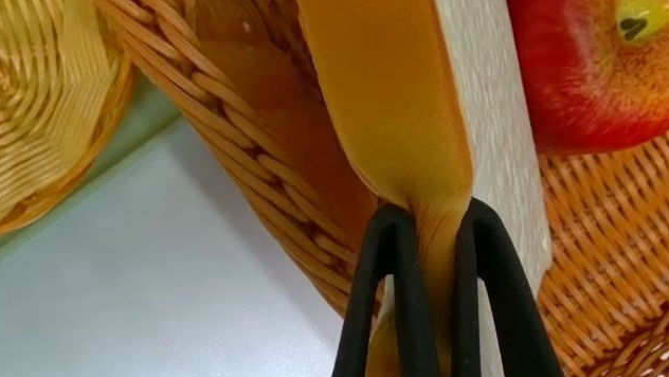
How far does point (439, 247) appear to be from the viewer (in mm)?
111

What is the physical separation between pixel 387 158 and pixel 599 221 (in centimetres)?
19.1

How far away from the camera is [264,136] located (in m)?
0.168

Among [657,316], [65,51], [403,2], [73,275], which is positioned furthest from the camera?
[657,316]

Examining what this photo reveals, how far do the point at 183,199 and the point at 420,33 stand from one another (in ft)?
0.540

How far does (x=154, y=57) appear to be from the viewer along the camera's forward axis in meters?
0.165

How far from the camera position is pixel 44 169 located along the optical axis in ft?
0.676

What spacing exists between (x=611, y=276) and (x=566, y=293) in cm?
2.1

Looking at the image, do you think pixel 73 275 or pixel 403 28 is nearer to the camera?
pixel 403 28

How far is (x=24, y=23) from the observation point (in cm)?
22.3

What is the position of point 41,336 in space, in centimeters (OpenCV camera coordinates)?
(-10.2, 5.2, 24.0)

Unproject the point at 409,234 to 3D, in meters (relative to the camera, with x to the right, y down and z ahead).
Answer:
(0.012, 0.008, 0.111)

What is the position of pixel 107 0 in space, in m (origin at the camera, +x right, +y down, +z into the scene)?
(-0.052, -0.043, 0.164)

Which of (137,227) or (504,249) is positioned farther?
(137,227)

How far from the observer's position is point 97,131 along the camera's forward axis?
19.7cm

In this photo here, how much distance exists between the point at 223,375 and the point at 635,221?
0.581 feet

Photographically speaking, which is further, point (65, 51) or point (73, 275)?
point (73, 275)

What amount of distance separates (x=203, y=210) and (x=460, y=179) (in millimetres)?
158

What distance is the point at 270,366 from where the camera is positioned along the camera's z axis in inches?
10.17

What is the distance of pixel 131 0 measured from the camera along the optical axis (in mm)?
165

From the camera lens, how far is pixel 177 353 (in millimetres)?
251

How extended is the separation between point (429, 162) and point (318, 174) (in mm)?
71

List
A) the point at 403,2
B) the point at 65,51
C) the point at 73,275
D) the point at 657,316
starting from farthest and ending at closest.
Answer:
1. the point at 657,316
2. the point at 73,275
3. the point at 65,51
4. the point at 403,2
